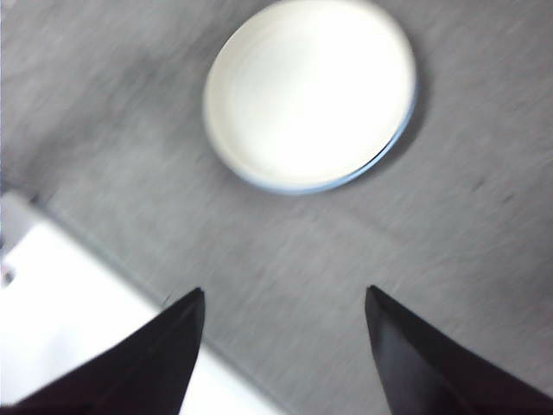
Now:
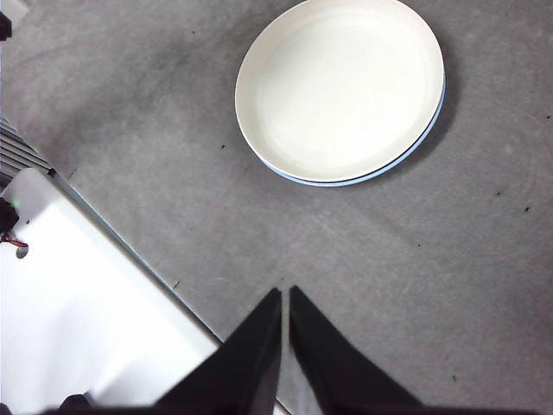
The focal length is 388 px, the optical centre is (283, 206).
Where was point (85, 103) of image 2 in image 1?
[55, 125]
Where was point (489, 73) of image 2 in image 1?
[458, 65]
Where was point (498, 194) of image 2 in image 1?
[478, 185]
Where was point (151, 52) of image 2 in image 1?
[120, 69]
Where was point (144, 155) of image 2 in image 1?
[121, 173]
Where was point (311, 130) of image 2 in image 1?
[288, 136]
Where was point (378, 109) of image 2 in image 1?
[352, 109]
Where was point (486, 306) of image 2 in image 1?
[476, 297]
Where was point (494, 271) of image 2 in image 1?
[481, 261]
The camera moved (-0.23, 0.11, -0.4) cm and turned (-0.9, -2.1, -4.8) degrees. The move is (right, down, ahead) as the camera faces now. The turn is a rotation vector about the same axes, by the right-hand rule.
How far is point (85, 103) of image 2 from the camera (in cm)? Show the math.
Same point in image 1: (55, 125)
Lens distortion: small
Without the rotation = (55, 125) rotated by (0.9, 2.1, 4.8) degrees = (81, 102)
Parallax in x = 81 - 85 = -4 px, too small to triangulate
Depth ≈ 53.0 cm
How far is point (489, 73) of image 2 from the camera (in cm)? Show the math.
Same point in image 1: (458, 65)
Lens distortion: small
Without the rotation = (458, 65) rotated by (0.9, 2.1, 4.8) degrees = (488, 72)
Parallax in x = 488 - 489 = -1 px, too small to triangulate
Depth ≈ 36.8 cm
